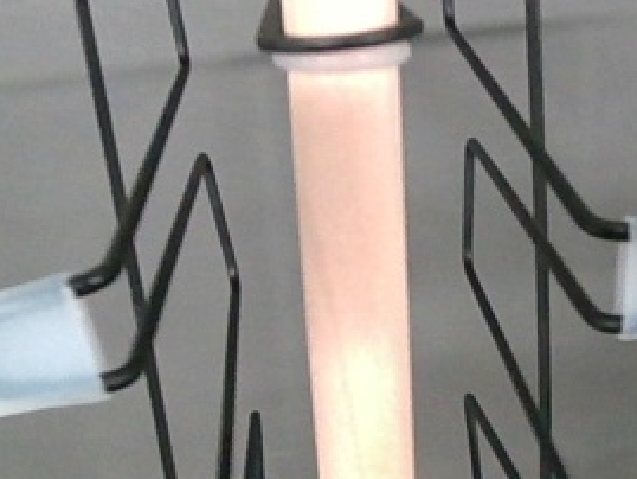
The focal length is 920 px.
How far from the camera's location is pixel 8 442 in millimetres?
440

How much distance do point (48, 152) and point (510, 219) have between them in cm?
20.3

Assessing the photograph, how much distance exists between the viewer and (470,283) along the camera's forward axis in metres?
0.420

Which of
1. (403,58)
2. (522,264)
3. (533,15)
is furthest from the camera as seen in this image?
(522,264)

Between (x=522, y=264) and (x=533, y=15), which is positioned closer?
(x=533, y=15)

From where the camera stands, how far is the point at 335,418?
12.4 cm

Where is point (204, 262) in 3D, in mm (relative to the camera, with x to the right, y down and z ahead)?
(-50, 10, 420)

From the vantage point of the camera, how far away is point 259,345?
1.404 ft

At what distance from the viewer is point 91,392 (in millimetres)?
140

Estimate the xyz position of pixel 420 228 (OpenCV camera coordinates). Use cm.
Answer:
(4.7, -0.5, 41.5)

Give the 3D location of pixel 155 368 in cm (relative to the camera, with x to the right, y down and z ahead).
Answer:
(-7.3, 5.9, 43.0)

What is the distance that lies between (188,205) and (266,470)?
0.132 meters

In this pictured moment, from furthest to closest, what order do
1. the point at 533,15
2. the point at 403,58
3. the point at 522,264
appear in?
the point at 522,264
the point at 533,15
the point at 403,58

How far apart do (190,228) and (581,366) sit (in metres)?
0.193

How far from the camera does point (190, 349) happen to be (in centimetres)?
42.9

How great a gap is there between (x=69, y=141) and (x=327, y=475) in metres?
0.311

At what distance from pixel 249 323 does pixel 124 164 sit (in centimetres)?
8.9

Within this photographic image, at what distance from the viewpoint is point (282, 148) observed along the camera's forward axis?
0.409 m

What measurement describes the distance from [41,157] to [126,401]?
0.116m

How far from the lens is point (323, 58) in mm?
108

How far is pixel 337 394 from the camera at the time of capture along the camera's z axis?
12.2cm

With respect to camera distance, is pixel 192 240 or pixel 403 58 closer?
pixel 403 58

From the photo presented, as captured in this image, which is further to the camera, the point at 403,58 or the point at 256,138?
the point at 256,138
